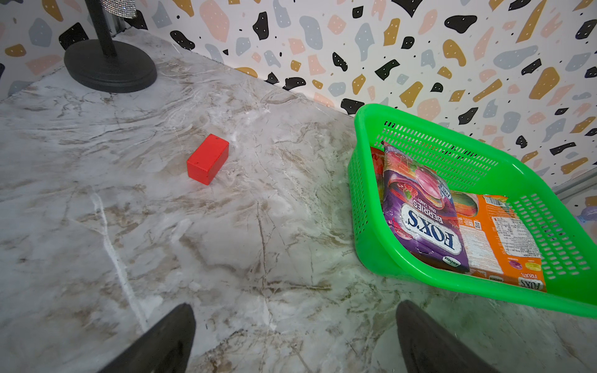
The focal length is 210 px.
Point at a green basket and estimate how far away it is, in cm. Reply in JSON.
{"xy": [452, 139], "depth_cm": 35.3}
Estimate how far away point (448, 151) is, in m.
0.37
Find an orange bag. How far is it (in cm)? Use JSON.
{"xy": [503, 239], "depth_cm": 30.4}
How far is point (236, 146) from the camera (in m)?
0.32
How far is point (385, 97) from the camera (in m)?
0.47
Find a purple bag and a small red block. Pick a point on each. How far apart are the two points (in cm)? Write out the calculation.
Purple bag: pixel (419, 206), depth ≈ 26.0 cm
Small red block: pixel (207, 158), depth ≈ 25.9 cm
Gap in the image plane ≈ 26.8 cm
Depth gap = 26.0 - 25.9 = 0.1 cm
Distance = sqrt(gap in the image plane^2 + depth gap^2) = sqrt(26.8^2 + 0.1^2) = 26.8 cm
